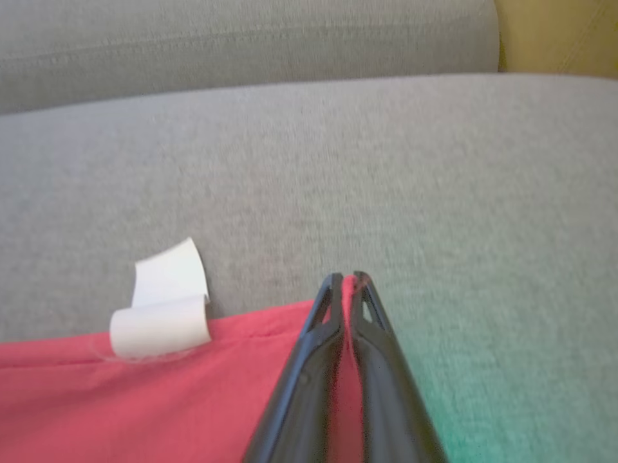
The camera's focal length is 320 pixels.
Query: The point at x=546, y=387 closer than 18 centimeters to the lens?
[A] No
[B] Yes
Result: B
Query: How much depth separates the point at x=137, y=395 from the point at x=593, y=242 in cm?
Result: 2.2 centimeters.
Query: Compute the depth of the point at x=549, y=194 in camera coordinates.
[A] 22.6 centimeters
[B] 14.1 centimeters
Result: B
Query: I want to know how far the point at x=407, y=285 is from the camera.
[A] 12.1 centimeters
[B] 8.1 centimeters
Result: A
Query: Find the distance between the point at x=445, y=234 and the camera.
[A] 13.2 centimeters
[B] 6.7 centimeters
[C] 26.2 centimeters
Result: A
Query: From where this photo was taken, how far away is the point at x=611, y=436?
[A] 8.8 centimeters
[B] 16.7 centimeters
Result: A
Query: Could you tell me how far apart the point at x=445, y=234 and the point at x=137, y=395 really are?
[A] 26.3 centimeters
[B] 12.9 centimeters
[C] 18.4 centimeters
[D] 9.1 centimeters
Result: B
